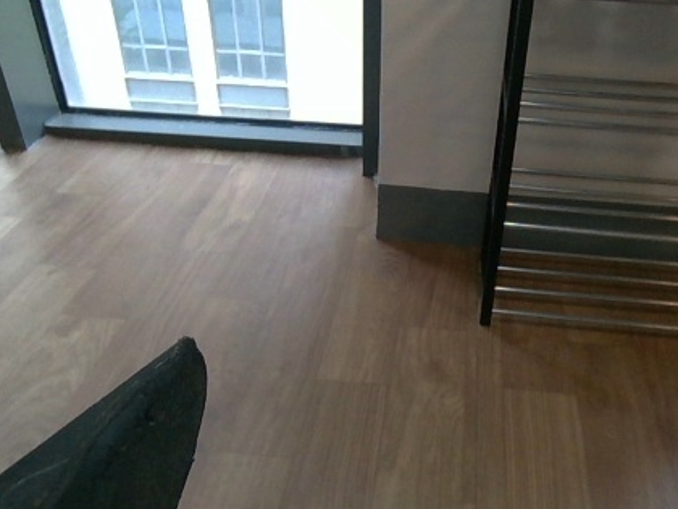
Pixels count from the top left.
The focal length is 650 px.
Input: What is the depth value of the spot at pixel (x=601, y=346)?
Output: 34.8in
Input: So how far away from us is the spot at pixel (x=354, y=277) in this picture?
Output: 41.2in
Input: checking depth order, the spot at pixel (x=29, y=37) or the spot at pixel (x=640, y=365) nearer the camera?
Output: the spot at pixel (x=640, y=365)
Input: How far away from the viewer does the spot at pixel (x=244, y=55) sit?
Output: 61.8in
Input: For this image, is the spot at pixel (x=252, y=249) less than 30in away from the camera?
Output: no
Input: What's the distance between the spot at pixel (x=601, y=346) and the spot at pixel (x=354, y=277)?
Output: 15.4in
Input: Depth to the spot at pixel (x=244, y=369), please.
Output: 34.9in
